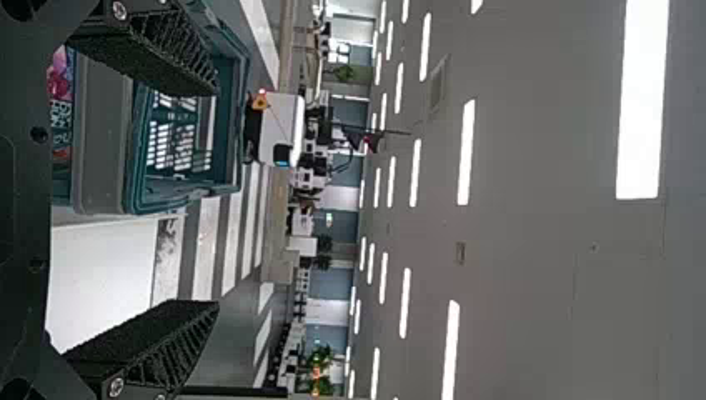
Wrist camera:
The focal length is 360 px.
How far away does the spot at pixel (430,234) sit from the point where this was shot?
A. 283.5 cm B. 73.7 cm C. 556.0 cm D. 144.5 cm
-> C.
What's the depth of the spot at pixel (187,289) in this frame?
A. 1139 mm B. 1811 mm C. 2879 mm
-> C.
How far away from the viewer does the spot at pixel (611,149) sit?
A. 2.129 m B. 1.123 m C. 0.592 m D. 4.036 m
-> A.
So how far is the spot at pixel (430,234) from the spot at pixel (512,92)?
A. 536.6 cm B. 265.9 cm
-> B.
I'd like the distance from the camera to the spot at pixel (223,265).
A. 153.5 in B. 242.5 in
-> A.
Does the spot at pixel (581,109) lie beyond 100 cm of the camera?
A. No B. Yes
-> B.
